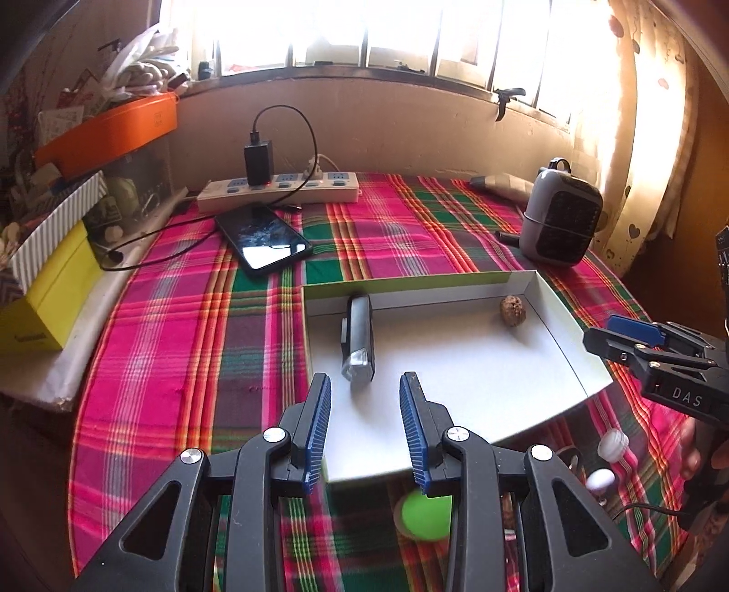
Q1. whats closer to the camera the surface at [441, 433] or the shallow white box at [565, 359]
1: the surface at [441, 433]
2: the shallow white box at [565, 359]
A1. 1

Q2. Which one is closer to the lens, the surface at [247, 94] or the surface at [430, 128], in this image?
1: the surface at [430, 128]
2: the surface at [247, 94]
A2. 2

Q3. How far is it from the surface at [355, 85] over to the shallow white box at [565, 359]?
1: 111.4 centimetres
2: 54.9 centimetres
3: 13.3 centimetres
4: 27.1 centimetres
A3. 2

Q4. What's the camera depth reading for the surface at [484, 371]?
1: 13.4 centimetres
2: 21.2 centimetres
3: 33.4 centimetres
A4. 2

Q5. Give the depth of the surface at [168, 147] relative to the camera.
1: 18.2 centimetres
2: 37.5 centimetres
A5. 2

Q6. Not the pixel distance, the real one: how far is the surface at [247, 94] from the surface at [476, 381]?
1: 57.6 centimetres
2: 263.8 centimetres
3: 123.3 centimetres
4: 564.4 centimetres
A6. 1

Q7. Determine whether the surface at [476, 381] or the surface at [355, 85] is closer to the camera.
1: the surface at [476, 381]
2: the surface at [355, 85]
A7. 1

Q8. Q: distance between the surface at [430, 128] and the surface at [168, 147]?
1: 195.1 centimetres
2: 52.8 centimetres
3: 101.5 centimetres
A8. 2

